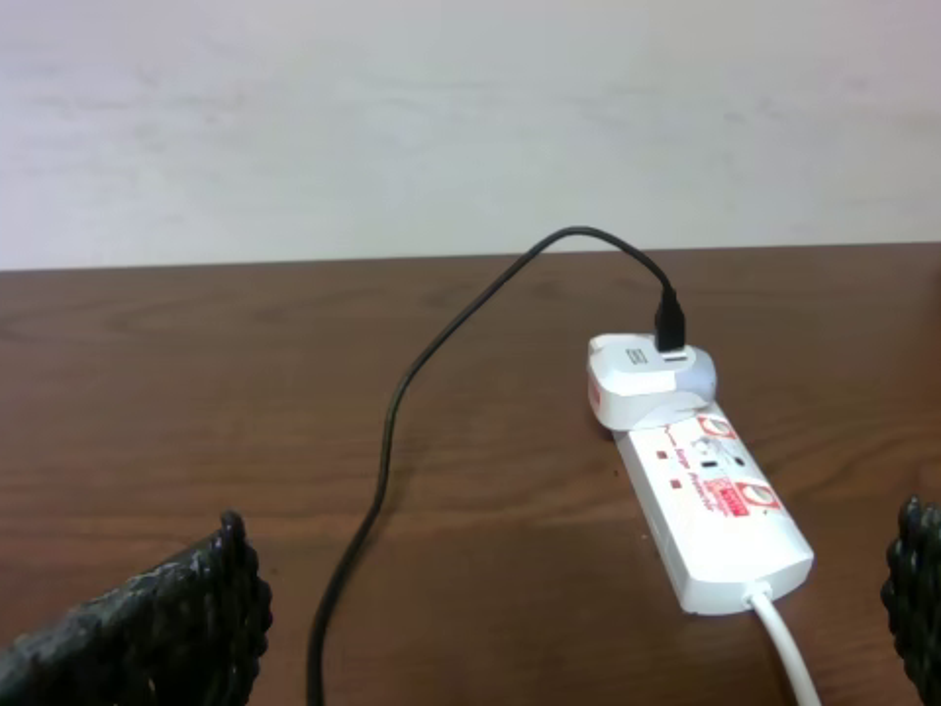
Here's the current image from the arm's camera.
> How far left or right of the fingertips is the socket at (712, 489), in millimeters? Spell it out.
Seventy-three millimetres right
